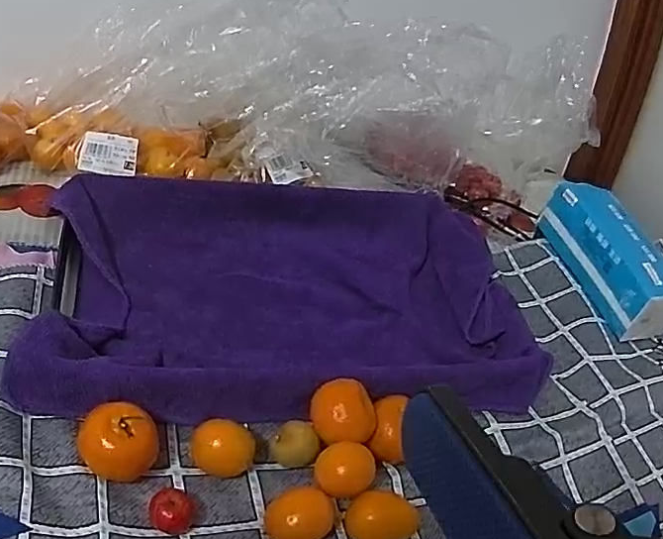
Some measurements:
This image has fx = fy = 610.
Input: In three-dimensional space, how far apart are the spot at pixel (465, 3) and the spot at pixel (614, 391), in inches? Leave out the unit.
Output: 17.3
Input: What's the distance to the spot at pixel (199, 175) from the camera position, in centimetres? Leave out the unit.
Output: 52.8
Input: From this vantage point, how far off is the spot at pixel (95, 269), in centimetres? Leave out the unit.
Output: 40.8
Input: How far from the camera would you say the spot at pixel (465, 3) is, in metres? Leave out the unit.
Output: 0.639
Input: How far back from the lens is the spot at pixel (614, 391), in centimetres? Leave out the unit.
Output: 44.0
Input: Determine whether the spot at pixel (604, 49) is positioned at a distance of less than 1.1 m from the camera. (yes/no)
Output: yes
